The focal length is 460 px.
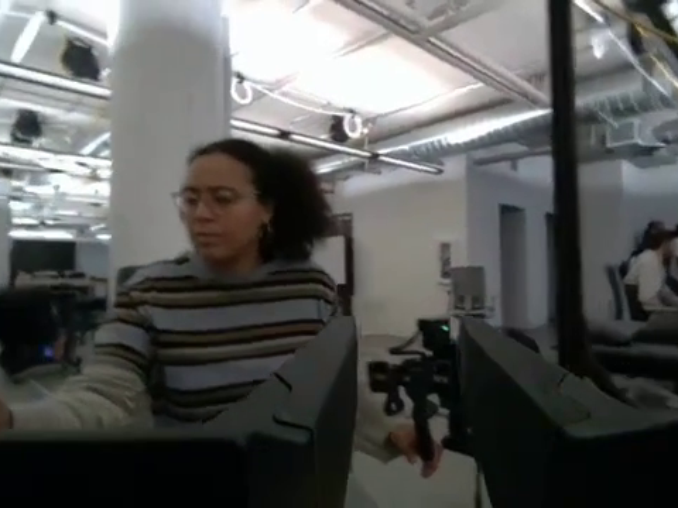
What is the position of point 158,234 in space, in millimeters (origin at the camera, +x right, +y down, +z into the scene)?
(-995, -105, 2601)

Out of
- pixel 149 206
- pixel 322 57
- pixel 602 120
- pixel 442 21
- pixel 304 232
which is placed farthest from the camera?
pixel 602 120

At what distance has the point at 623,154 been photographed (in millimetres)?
4818

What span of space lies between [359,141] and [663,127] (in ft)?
10.605

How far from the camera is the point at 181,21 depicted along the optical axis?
2.692 metres

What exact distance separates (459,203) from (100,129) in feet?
13.373

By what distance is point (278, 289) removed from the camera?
0.876 meters

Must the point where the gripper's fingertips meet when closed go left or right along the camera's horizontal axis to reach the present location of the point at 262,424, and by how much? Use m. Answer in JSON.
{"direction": "left", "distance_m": 0.027}

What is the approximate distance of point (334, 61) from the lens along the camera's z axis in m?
4.026

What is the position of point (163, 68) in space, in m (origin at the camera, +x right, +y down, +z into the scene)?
(-0.997, -1.057, 2.660)

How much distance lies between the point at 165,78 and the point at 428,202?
3753mm

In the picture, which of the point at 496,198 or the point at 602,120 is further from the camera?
the point at 496,198

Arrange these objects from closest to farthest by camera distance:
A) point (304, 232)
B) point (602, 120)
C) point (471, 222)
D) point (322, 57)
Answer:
point (304, 232) → point (322, 57) → point (602, 120) → point (471, 222)

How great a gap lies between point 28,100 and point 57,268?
1.692 meters

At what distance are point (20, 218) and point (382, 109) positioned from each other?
4085 millimetres

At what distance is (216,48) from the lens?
2867 mm

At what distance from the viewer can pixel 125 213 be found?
266.3cm

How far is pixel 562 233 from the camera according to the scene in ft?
2.541

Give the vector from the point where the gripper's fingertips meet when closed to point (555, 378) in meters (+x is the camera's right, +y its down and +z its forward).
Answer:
(0.017, 0.000, -0.040)

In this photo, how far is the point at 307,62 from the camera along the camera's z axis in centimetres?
405.3

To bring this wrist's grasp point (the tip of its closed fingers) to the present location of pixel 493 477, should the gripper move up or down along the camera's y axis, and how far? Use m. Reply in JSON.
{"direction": "down", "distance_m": 0.022}

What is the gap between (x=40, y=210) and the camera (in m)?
5.125

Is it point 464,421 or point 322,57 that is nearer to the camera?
point 464,421

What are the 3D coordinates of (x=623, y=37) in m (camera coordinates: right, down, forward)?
(2.147, -1.637, 3.319)

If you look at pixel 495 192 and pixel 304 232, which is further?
pixel 495 192

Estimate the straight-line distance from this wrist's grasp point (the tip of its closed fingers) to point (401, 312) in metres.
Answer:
5.738

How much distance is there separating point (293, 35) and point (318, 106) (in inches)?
50.45
